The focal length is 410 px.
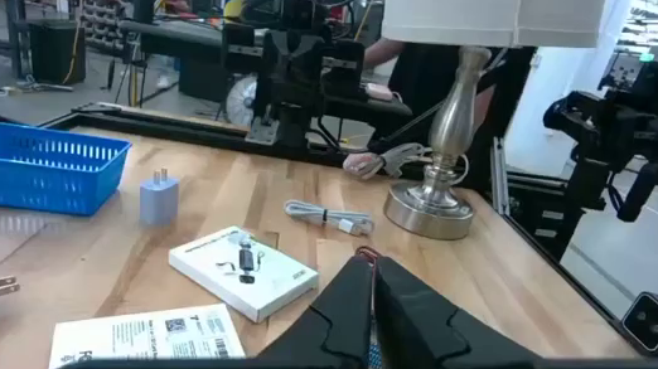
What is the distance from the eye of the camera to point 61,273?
0.387 metres

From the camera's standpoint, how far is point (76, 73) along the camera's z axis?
321.8 cm

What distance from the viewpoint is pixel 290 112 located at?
0.799 metres

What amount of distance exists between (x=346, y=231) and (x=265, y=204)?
0.407ft

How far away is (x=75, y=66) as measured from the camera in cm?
321.8

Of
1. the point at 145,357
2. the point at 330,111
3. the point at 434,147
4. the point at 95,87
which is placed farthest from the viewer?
the point at 95,87

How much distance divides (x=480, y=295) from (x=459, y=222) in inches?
5.90

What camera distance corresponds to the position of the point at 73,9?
347.3 centimetres

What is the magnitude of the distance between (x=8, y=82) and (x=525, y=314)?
3.460 meters

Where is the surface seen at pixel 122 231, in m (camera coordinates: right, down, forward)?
(-0.239, 0.054, 0.473)

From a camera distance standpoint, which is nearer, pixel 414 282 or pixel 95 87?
pixel 414 282

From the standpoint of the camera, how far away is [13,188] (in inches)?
18.69

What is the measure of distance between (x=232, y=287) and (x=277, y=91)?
413 mm

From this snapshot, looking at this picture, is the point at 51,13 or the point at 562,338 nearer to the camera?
the point at 562,338

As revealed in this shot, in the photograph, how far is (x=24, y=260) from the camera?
0.395 metres

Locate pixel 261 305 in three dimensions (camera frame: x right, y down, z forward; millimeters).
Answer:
(-64, 116, 386)

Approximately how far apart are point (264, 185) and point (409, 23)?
12.52 inches

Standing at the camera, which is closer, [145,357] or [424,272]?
[145,357]

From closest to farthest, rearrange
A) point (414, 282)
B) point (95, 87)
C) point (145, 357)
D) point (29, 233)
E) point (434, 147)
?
1. point (414, 282)
2. point (145, 357)
3. point (29, 233)
4. point (434, 147)
5. point (95, 87)

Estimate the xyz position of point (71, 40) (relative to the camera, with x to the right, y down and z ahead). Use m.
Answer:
(-1.987, -1.106, 3.201)

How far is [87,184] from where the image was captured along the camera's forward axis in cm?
48.0

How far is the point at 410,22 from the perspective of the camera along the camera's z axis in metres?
0.527

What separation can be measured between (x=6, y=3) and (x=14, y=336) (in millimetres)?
4229
